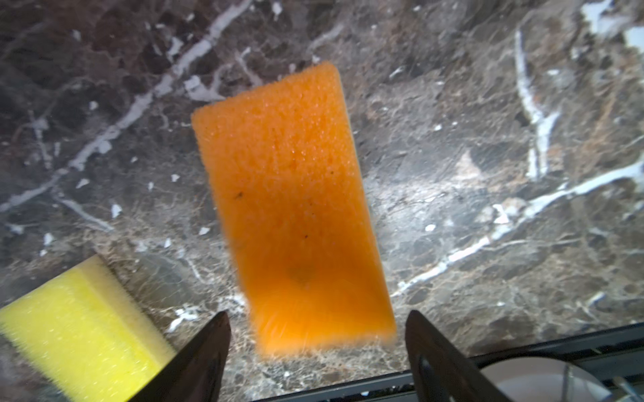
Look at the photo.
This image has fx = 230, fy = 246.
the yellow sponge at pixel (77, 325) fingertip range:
15 cm
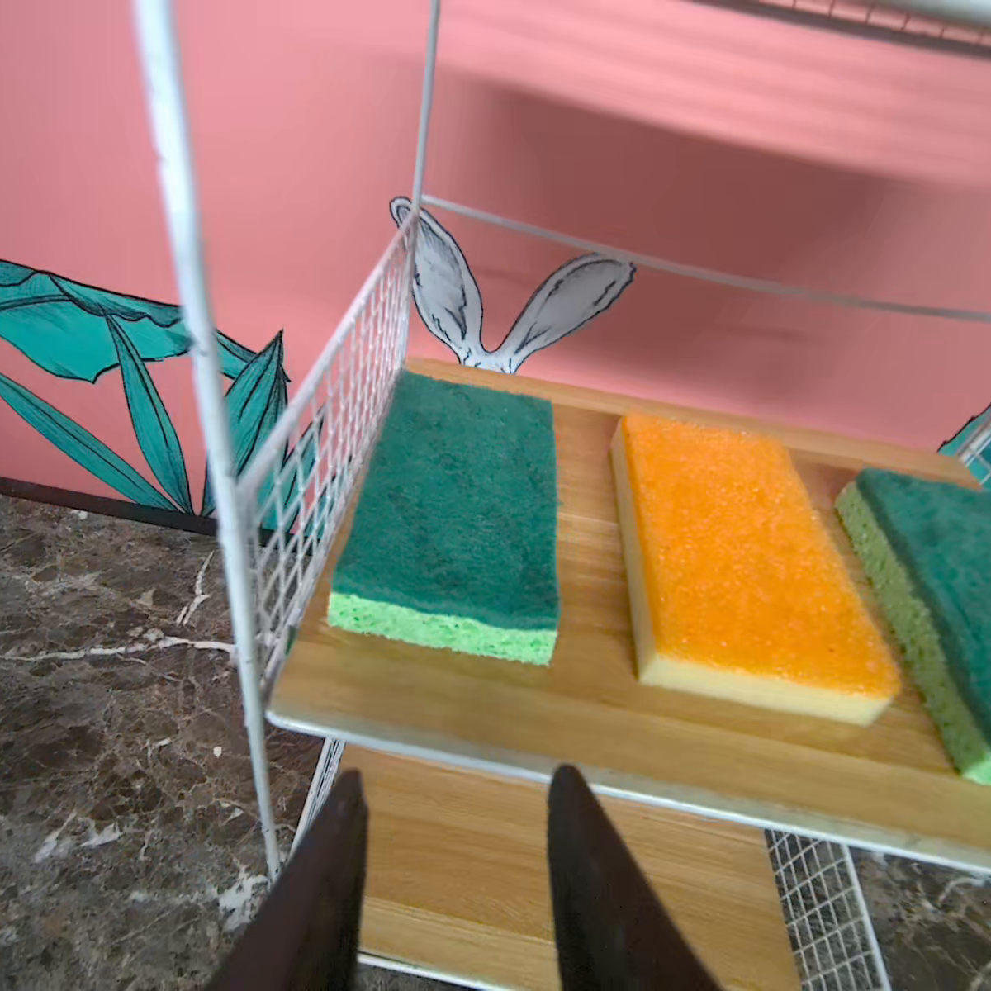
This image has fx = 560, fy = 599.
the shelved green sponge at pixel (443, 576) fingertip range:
8 cm
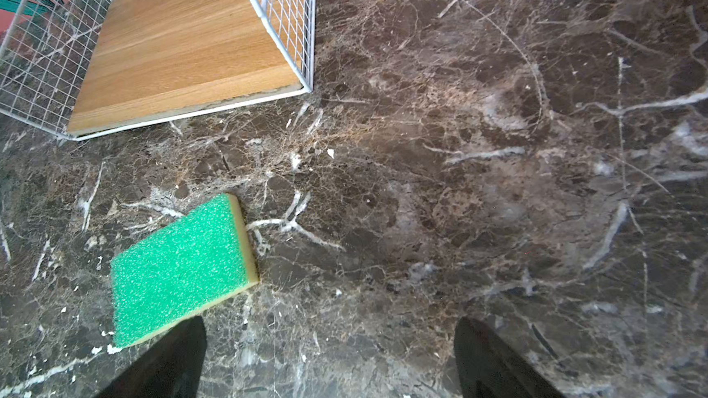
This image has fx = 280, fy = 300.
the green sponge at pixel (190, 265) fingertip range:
15 cm
